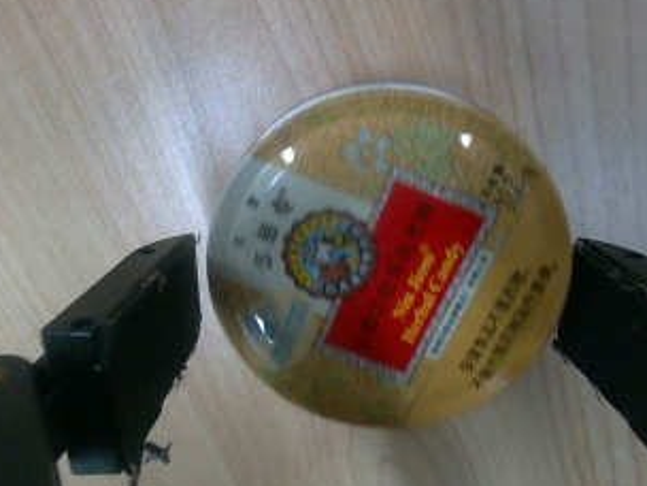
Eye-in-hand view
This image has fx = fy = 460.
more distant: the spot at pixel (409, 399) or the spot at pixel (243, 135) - the spot at pixel (243, 135)
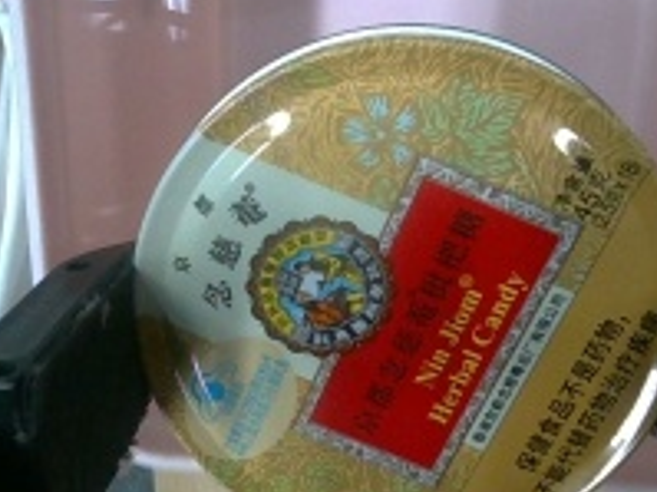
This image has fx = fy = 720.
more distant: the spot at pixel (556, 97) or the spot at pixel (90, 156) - the spot at pixel (90, 156)
